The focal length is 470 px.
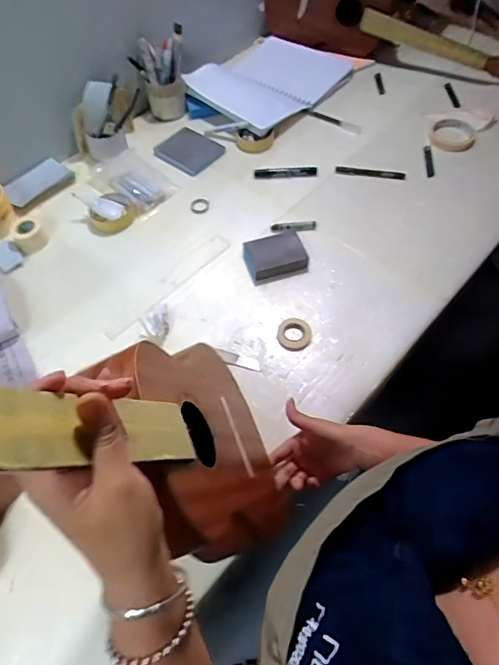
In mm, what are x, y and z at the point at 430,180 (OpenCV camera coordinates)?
(335, -282, 866)

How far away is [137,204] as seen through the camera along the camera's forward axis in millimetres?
885

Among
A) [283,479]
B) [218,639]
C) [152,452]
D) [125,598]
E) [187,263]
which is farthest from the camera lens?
[218,639]

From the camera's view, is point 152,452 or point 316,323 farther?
point 316,323

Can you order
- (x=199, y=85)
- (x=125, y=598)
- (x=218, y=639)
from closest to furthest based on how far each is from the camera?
(x=125, y=598), (x=199, y=85), (x=218, y=639)

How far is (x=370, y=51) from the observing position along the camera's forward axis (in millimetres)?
958

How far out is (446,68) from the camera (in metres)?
0.90

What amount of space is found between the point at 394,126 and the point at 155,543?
940 mm

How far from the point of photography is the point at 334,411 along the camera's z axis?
26.44 inches

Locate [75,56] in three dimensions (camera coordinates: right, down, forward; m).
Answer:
(-0.353, -0.560, 0.948)

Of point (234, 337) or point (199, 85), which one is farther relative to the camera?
point (199, 85)

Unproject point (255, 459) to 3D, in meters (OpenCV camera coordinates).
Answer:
(0.007, 0.153, 0.560)

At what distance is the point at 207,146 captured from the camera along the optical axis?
0.96m

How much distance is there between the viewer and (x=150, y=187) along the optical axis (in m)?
0.90

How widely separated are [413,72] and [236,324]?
0.64 m

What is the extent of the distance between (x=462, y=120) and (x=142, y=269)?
2.203ft

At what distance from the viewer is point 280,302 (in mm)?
765

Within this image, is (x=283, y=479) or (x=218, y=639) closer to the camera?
(x=283, y=479)

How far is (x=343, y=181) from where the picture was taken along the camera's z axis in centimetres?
87.6

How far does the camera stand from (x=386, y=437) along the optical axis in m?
0.56

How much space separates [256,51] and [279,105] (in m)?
0.14

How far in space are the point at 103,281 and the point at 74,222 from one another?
0.566ft

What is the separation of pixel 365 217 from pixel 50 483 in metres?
0.77
